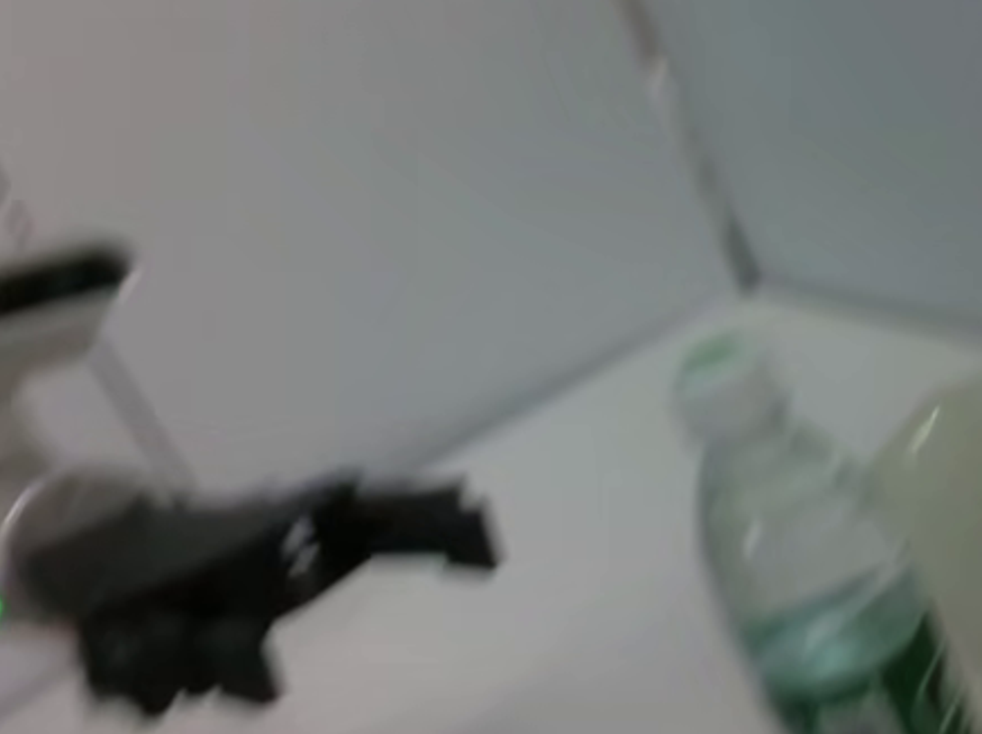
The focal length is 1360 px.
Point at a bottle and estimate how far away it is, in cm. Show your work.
Pixel: (825, 607)
Opposite edges: (724, 608), (893, 535)
Apparent size = sqrt((893 - 724)^2 + (608 - 535)^2) = 184 px
Actual size: about 5.3 cm
Depth = focal length * actual size / apparent size = 1360 * 5.3 / 184 = 39.2 cm
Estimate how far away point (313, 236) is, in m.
0.876
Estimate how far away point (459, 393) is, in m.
0.929
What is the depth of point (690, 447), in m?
0.779
